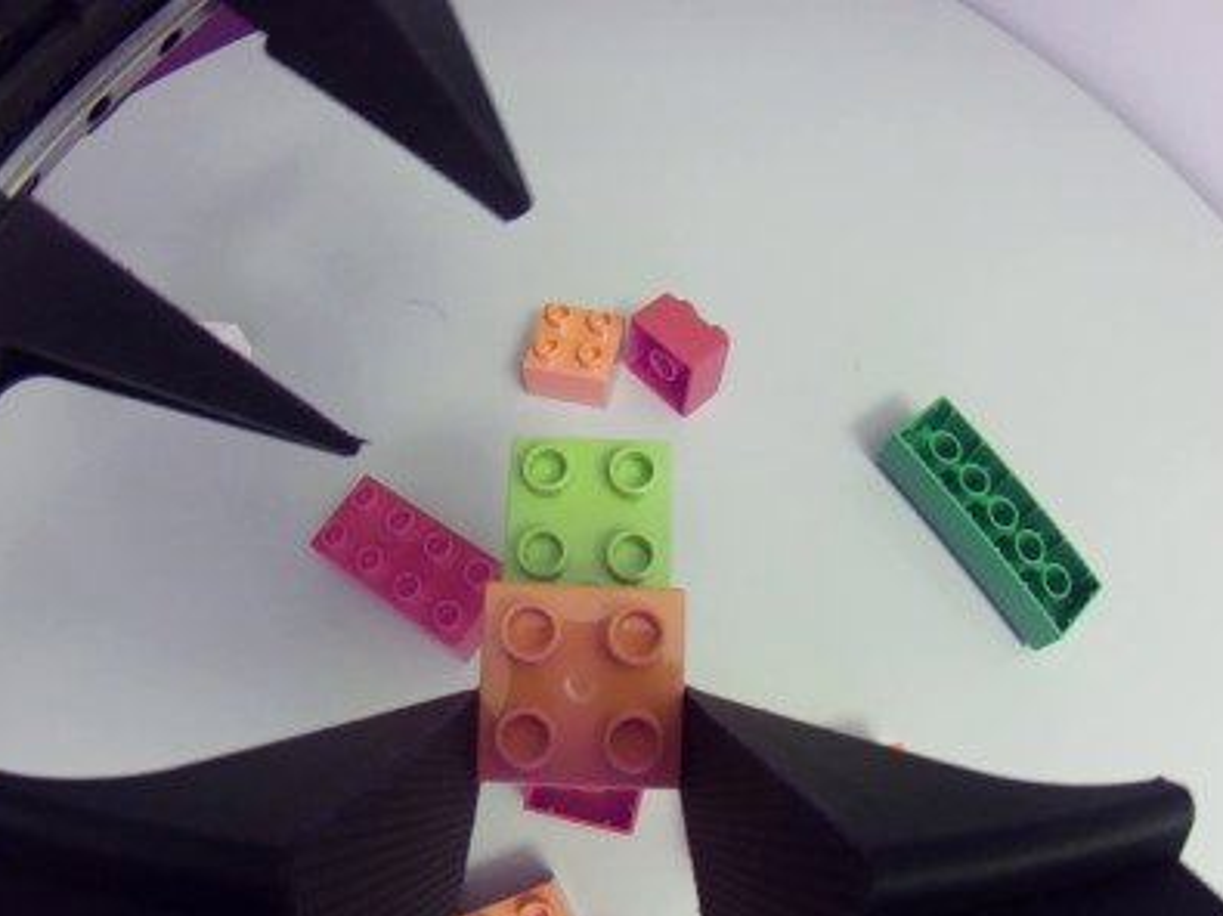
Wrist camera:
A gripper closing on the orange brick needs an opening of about 1.3 inches.
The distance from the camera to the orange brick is 4.2 inches.
